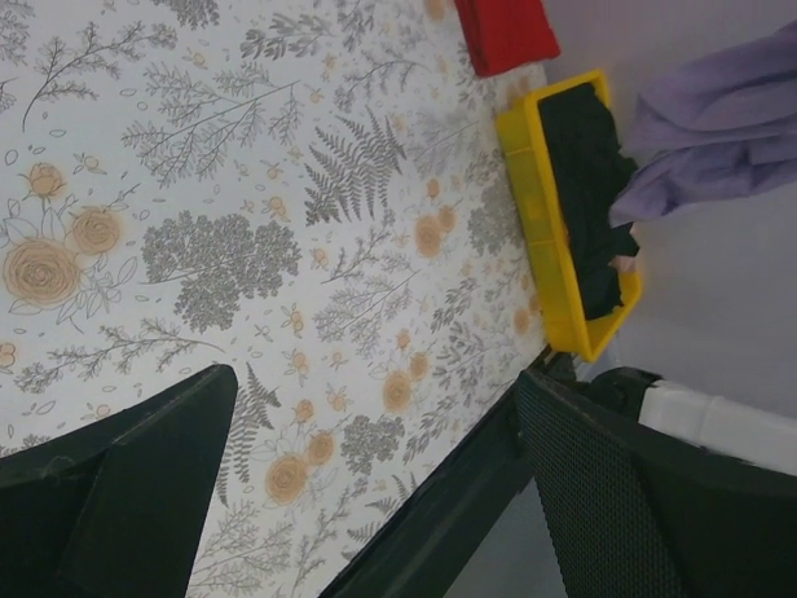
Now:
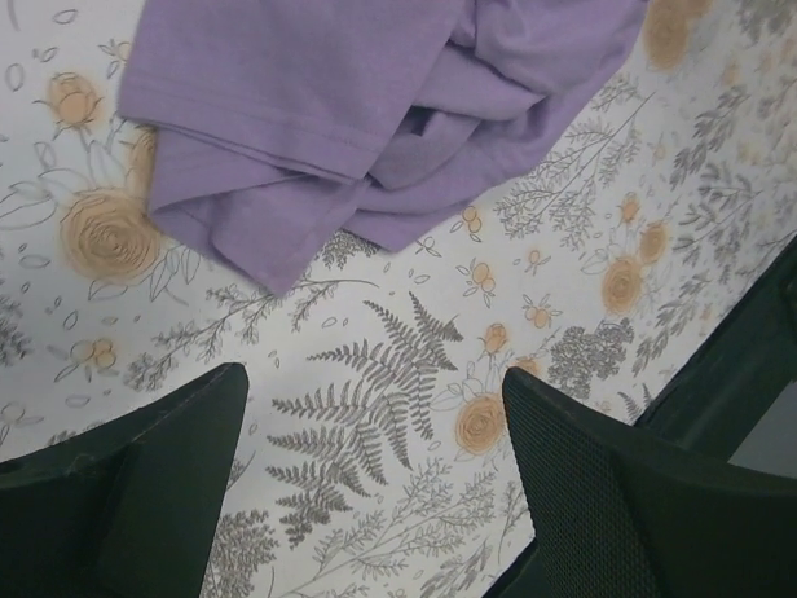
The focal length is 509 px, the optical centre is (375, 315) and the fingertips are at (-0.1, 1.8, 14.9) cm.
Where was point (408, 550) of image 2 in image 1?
[213, 585]
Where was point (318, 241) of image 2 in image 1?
[189, 312]
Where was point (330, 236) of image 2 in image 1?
[198, 310]
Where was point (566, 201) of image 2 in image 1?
[361, 324]
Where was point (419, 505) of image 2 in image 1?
[229, 542]
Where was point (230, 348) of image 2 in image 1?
[106, 373]
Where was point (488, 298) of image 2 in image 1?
[302, 379]
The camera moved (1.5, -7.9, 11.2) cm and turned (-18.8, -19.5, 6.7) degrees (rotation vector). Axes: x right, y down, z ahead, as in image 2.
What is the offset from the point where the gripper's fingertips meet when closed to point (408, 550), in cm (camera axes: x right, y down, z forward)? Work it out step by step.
In image 1: (213, 585)
Lens distortion: small
Without the rotation = (213, 585) rotated by (18.8, 19.5, -6.7) degrees = (418, 395)
Shift in y = 395 - 550 = -155 px
Pixels from centre = 395 - 315 = 80 px
Depth = (focal length × move down - pixels from centre × move ahead) / shift = (509 × (-7.9) - 80 × 11.2) / (-155) = (-4021.1 - 896) / (-155) = -4917.1 / (-155) = 31.7 cm
Right of the camera ≈ 2.1 cm
Down from the camera ≈ 14.8 cm
Offset = (right, down, depth) - fingertips = (2.1, 14.8, 31.7) - (-0.1, 1.8, 14.9) = (2.2, 13.0, 16.8) cm
Is that point where the fingertips would close? no
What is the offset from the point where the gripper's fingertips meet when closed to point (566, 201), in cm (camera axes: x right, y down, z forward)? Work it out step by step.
In image 1: (361, 324)
Lens distortion: small
Without the rotation = (361, 324) rotated by (18.8, 19.5, -6.7) degrees = (536, 137)
Shift in y = 137 - 201 = -64 px
Pixels from centre = 137 - 315 = -178 px
Depth = (focal length × move down - pixels from centre × move ahead) / shift = (509 × (-7.9) - (-178) × 11.2) / (-64) = (-4021.1 - (-1993.6)) / (-64) = -2027.5 / (-64) = 31.7 cm
Right of the camera = (x - centre x) × depth / focal length = (566 - 375) × 31.7 / 509 = 11.9 cm
Down from the camera = (y - centre y) × depth / focal length = (201 - 315) × 31.7 / 509 = -7.1 cm
Offset = (right, down, depth) - fingertips = (11.9, -7.1, 31.7) - (-0.1, 1.8, 14.9) = (12.0, -8.9, 16.8) cm
Is that point where the fingertips would close? no
